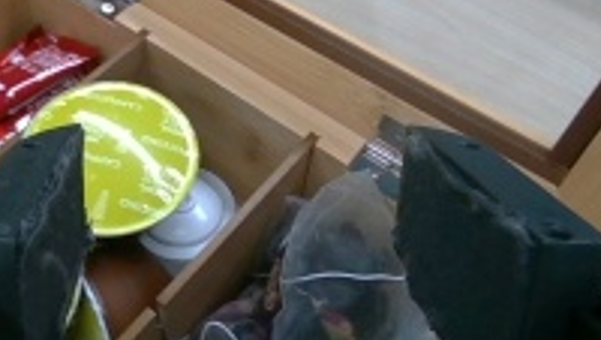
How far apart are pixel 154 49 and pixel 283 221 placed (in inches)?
2.84

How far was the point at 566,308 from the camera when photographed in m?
0.075

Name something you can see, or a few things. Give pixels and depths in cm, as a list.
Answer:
- capsule [130, 157]: 18.9 cm

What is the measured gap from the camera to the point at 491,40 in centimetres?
34.0

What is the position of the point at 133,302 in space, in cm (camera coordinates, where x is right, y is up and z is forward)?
(-4.9, -3.9, 18.9)

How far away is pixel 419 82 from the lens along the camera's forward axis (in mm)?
196

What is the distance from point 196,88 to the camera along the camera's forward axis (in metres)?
0.215

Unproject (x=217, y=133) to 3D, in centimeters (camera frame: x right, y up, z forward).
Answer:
(-2.9, 1.3, 22.6)

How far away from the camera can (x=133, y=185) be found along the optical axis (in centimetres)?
18.5

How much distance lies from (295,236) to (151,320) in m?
0.046

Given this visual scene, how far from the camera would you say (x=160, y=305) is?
16.6cm

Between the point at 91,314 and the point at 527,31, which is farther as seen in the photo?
the point at 527,31

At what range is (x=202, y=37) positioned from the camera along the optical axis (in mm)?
219

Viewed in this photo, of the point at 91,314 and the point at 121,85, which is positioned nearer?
the point at 91,314

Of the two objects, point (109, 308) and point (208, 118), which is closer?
point (109, 308)

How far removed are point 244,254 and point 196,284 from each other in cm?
2.3

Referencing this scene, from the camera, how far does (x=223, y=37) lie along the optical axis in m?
0.215
